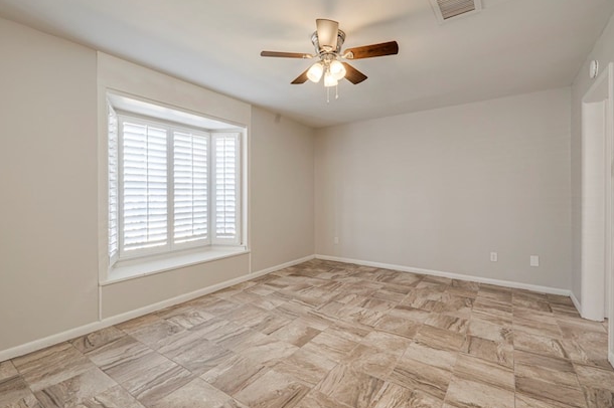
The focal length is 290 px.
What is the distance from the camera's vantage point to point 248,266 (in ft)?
14.4

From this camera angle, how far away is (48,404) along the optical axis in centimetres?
181

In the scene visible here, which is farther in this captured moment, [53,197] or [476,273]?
[476,273]

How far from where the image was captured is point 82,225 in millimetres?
2684

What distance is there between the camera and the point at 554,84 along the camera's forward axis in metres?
3.62

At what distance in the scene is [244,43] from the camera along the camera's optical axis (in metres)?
2.59

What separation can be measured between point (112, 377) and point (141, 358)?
0.26 m

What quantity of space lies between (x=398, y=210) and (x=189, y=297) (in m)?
3.48

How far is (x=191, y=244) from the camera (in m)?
4.24

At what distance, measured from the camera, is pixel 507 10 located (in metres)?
2.13

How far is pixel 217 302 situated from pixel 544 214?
14.3ft

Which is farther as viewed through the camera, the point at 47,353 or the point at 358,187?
the point at 358,187

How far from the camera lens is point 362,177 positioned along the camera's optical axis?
533cm

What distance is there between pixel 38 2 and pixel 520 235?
556 centimetres

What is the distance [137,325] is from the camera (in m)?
2.90

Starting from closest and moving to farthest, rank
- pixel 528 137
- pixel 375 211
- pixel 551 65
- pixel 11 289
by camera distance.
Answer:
pixel 11 289, pixel 551 65, pixel 528 137, pixel 375 211

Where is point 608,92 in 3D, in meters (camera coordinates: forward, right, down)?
(2.47, 2.57, -0.95)

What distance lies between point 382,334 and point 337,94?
2.97 metres

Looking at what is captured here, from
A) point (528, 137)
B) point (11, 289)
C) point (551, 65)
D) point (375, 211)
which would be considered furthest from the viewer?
point (375, 211)

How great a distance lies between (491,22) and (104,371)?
4001 millimetres

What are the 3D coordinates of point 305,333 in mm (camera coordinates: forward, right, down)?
(2747, -15, 1227)

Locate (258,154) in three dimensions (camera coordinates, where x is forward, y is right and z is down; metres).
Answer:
(4.57, -0.78, -0.79)

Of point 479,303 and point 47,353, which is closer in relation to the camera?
point 47,353
